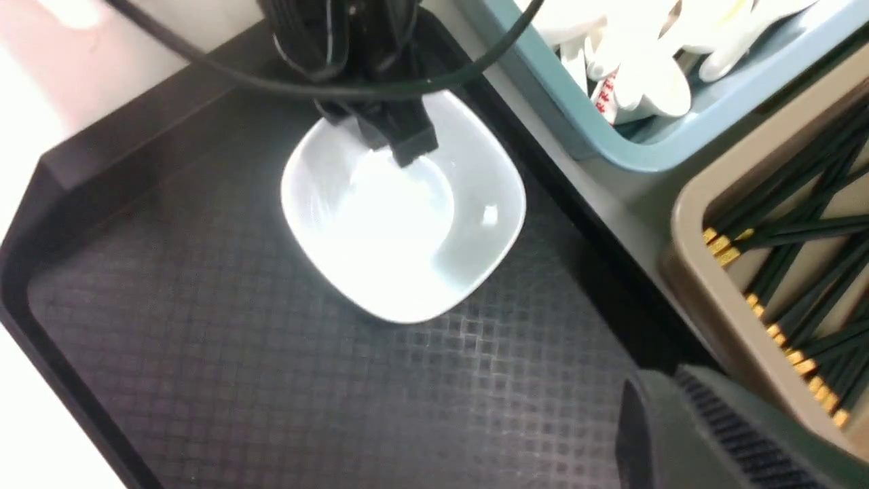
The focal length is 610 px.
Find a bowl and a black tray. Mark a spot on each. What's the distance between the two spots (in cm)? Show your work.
Bowl: at (405, 231), depth ≈ 35.3 cm
Black tray: at (236, 384), depth ≈ 33.1 cm
Offset across the image ≈ 12.2 cm
Depth offset = 35.3 - 33.1 = 2.2 cm
Total distance = sqrt(offset across the image^2 + depth offset^2) = sqrt(12.2^2 + 2.2^2) = 12.4 cm
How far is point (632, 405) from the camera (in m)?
0.113
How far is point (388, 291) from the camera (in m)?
0.342
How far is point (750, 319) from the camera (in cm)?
29.1
